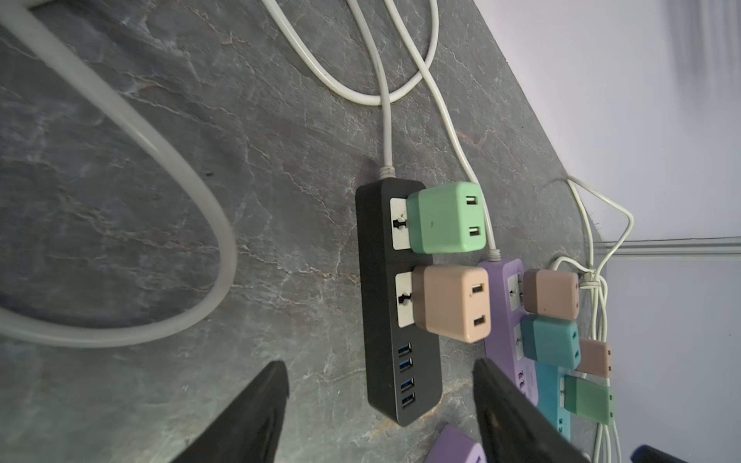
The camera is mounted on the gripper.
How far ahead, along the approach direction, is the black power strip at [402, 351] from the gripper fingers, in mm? 64mm
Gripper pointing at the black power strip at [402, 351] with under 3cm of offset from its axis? No
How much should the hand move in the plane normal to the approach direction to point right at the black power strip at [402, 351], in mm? 20mm right, then 65mm down
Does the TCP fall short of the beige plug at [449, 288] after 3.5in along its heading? No
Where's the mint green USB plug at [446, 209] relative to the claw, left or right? Right
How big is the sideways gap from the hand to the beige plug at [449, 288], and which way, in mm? 47mm right
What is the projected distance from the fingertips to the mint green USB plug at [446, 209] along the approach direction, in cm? 8.9cm
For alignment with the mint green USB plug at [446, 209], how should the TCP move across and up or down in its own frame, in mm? 46mm right, then 23mm up
